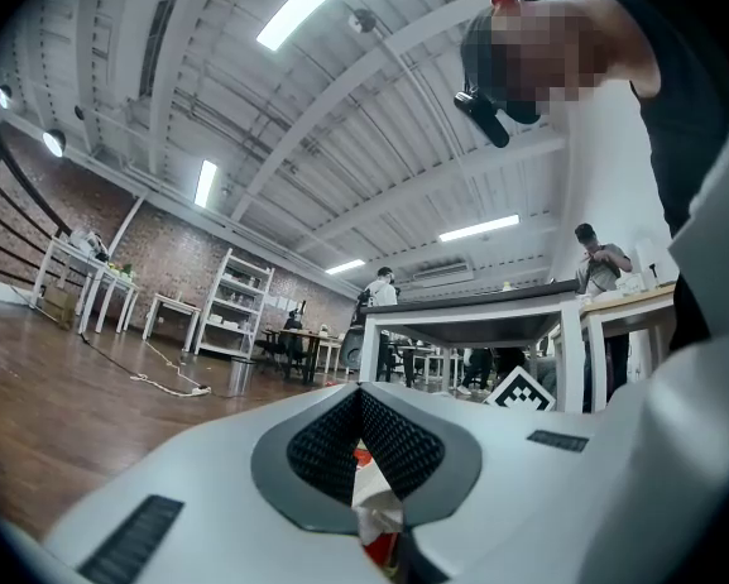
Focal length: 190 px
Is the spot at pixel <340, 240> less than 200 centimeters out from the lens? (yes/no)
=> no
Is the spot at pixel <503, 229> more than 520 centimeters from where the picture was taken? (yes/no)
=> no
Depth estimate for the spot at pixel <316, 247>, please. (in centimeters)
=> 469.3 centimeters
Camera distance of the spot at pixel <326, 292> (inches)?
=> 228.7 inches
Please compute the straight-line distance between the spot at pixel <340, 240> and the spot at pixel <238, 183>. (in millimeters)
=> 2500 millimeters
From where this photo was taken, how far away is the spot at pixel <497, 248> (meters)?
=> 3.847 meters
